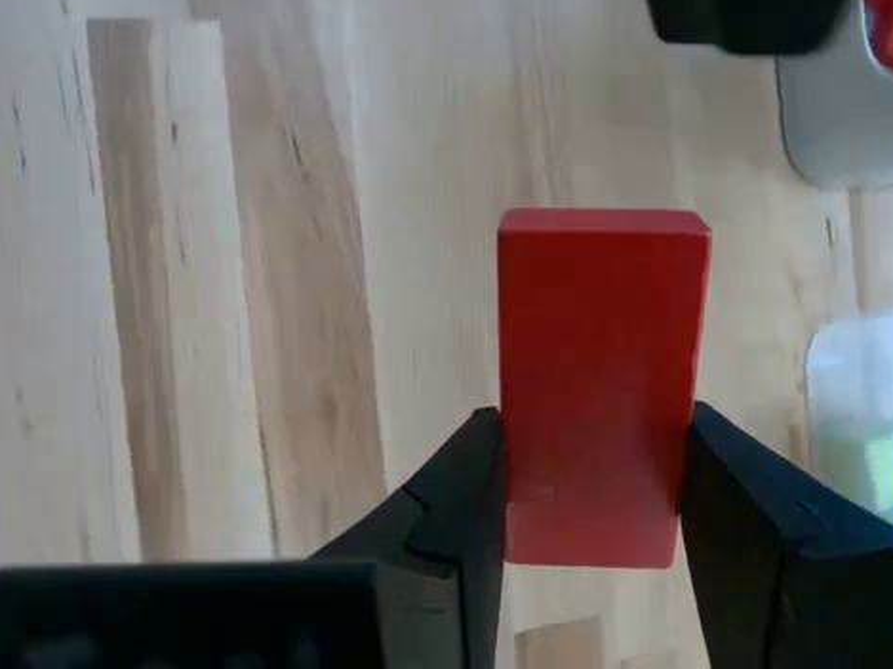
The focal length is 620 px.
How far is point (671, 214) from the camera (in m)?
0.094
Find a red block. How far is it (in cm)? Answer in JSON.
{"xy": [600, 267], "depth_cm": 8.7}
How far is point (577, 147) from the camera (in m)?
0.259
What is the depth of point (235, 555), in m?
0.227
